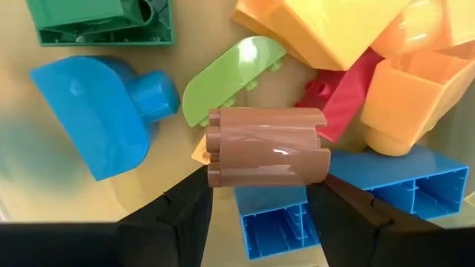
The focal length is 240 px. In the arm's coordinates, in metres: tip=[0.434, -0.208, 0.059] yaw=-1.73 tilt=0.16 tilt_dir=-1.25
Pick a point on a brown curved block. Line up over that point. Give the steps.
Brown curved block: at (267, 145)
Spot straight below the gripper: (239, 136)
Error right in the picture ~ -0.003 m
Error up in the picture ~ 0.022 m, ignoring height (the point only appears below the landing spot because of the viewpoint)
Picture right, in the arm's axes = (cos(yaw), sin(yaw)) = (cos(-1.73), sin(-1.73)) = (-0.159, -0.987)
Picture up, in the arm's axes = (-sin(yaw), cos(yaw)) = (0.987, -0.159)
Move = error right * picture right + error up * picture up = -0.003 * (-0.159, -0.987) + 0.022 * (0.987, -0.159) = (0.022, -0.001) m
New position = tip + move = (0.434, -0.208) + (0.022, -0.001) = (0.456, -0.209) m
Distance to move = sqrt(0.022**2 + (-0.001)**2) = 0.022 m
Lined up already (within 0.02 m)? 0.022 >= 0.02, so no
